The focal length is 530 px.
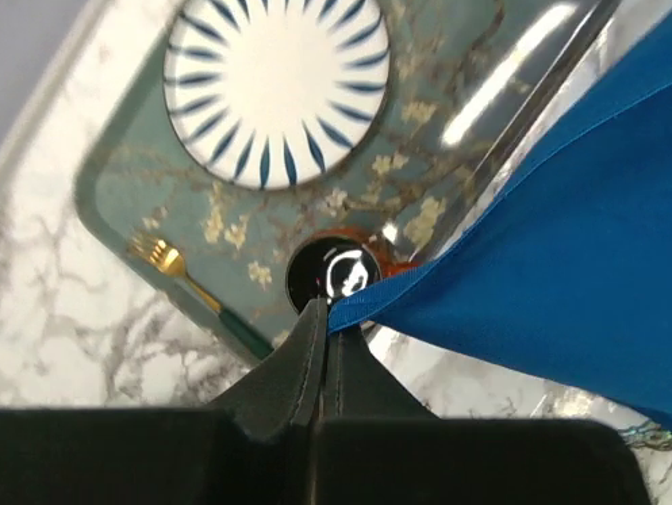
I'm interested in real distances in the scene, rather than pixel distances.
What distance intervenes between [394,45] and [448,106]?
0.224ft

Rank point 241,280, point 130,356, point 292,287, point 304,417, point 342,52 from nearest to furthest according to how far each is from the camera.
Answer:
1. point 304,417
2. point 292,287
3. point 342,52
4. point 241,280
5. point 130,356

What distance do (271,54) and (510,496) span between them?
0.464m

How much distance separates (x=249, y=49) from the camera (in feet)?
1.499

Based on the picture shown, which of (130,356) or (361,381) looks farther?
(130,356)

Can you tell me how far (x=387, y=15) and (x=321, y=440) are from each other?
1.485 ft

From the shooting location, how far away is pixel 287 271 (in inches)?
15.54

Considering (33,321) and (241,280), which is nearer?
(241,280)

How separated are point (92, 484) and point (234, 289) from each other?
0.445 m

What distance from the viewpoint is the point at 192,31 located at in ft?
1.534

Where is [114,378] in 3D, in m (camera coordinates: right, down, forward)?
(-0.210, 0.119, 0.508)

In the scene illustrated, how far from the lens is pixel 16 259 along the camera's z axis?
1.765 ft

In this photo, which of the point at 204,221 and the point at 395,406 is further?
the point at 204,221

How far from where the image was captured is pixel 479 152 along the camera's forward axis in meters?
0.416

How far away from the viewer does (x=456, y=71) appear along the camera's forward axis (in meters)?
0.419

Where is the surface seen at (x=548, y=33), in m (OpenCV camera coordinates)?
(0.165, -0.170, 0.402)

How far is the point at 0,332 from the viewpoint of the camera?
543 millimetres

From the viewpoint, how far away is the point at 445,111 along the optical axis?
422 mm

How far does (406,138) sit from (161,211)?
231 mm

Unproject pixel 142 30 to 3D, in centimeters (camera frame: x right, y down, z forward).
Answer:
(-18.2, -20.9, 50.2)

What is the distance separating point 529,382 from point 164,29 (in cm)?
44.8

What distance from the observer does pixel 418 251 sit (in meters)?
0.429

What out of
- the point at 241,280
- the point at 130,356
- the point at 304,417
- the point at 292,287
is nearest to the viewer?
the point at 304,417
